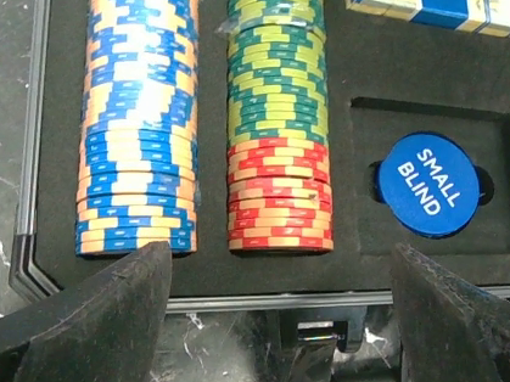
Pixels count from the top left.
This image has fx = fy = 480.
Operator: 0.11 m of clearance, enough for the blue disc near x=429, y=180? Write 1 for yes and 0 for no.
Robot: 1
